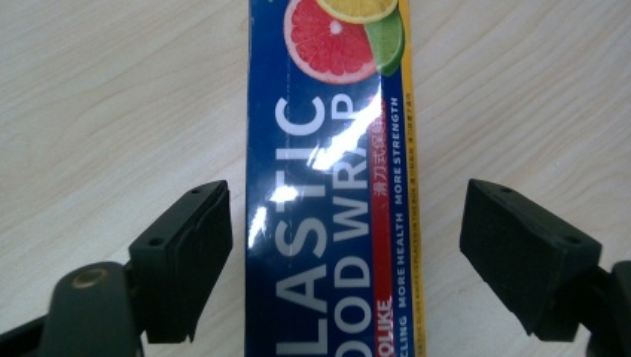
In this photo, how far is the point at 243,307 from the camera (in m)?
0.132

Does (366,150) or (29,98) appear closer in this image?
(366,150)

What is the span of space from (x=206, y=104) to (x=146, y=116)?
0.025m

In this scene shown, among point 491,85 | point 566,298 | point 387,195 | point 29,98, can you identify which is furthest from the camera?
point 491,85

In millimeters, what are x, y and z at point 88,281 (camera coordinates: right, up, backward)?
(-43, -19, -60)

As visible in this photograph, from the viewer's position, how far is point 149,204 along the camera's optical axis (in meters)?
0.132

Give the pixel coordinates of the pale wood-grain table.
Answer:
(112, 112)

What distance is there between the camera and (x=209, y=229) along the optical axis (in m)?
0.080

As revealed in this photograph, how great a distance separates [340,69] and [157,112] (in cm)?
8.8

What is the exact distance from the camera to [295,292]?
0.083 metres

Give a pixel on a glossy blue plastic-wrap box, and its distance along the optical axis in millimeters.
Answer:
(331,185), 86 millimeters

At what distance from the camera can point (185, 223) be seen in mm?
70

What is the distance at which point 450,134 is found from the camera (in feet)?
0.497

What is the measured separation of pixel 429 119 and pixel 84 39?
0.155 m

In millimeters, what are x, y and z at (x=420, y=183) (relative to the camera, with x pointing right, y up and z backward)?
(48, -2, -147)

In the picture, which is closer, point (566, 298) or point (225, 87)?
point (566, 298)

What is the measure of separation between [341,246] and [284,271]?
16 mm

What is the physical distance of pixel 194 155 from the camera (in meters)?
0.136

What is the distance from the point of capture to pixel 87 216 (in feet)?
0.423
